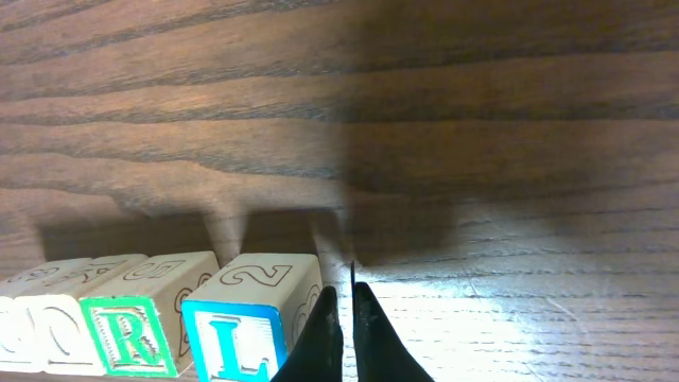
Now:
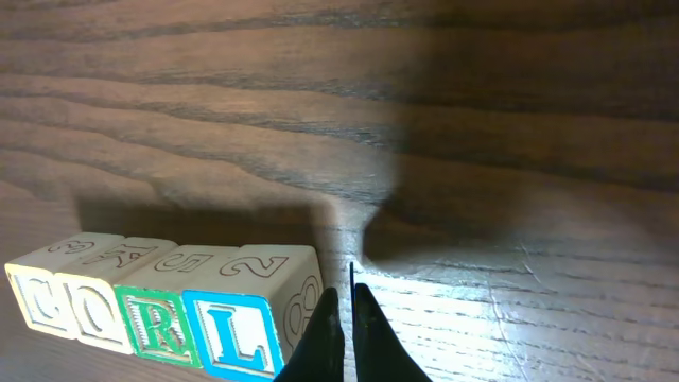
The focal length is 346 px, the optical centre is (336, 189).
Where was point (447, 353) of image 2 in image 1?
[425, 320]
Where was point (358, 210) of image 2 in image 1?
[317, 187]
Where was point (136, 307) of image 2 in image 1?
[104, 319]
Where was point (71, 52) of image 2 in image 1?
[19, 74]
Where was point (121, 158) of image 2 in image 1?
[79, 175]
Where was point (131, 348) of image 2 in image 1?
[102, 368]
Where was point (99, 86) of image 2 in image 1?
[50, 104]
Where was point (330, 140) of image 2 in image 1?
[281, 121]
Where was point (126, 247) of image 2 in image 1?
[93, 266]
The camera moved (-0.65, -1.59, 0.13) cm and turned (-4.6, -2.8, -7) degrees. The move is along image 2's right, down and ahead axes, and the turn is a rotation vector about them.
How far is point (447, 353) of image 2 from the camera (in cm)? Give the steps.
Same point in image 1: (425, 320)
Lens distortion: small
With the camera's turn undone = (425, 320) rotated by (4.6, 2.8, 7) degrees = (426, 301)
Shift in y = 301 - 353 = -52 px
Pixels from centre = 301 - 189 = 112 px
Depth = (focal length * move down - pixels from centre * move ahead) / shift = (346 * (-1.59) - 112 * 0.13) / (-52) = (-550.14 - 14.56) / (-52) = -564.7 / (-52) = 10.9 cm
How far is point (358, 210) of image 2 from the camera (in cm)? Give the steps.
Same point in image 1: (317, 187)
Lens distortion: small
With the camera's turn undone = (317, 187) rotated by (4.6, 2.8, 7) degrees = (336, 158)
Shift in y = 158 - 210 = -52 px
Pixels from centre = 158 - 189 = -31 px
Depth = (focal length * move down - pixels from centre * move ahead) / shift = (346 * (-1.59) - (-31) * 0.13) / (-52) = (-550.14 - (-4.03)) / (-52) = -546.11 / (-52) = 10.5 cm
